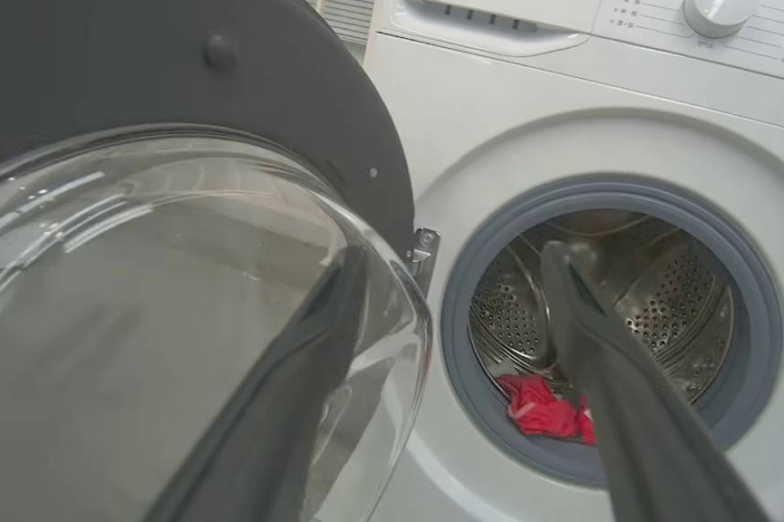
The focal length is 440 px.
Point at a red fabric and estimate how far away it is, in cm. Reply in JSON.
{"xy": [544, 416], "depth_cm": 52.2}
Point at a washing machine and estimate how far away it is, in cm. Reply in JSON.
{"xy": [745, 121], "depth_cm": 37.7}
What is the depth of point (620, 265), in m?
0.774
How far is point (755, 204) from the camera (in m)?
0.401
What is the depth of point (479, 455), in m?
0.505
